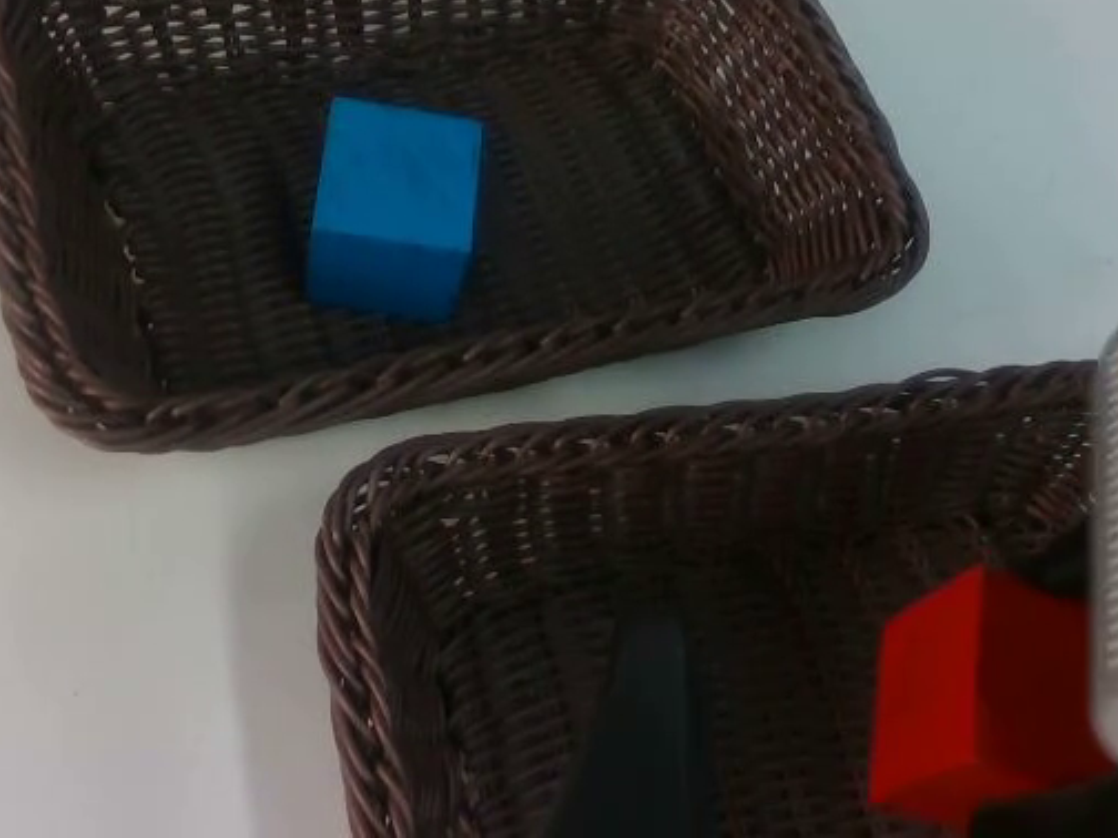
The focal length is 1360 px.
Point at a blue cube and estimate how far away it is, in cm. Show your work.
Location: (393, 211)
Edge pixels: (379, 314), (412, 108)
Size in pixels = sqrt((412 - 379)^2 + (314 - 108)^2) = 209 px
Actual size ≈ 6.9 cm
Depth = focal length * actual size / size in pixels = 1360 * 6.9 / 209 = 44.9 cm
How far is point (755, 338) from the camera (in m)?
0.504
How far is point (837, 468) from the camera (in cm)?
43.2
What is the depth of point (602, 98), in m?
0.528
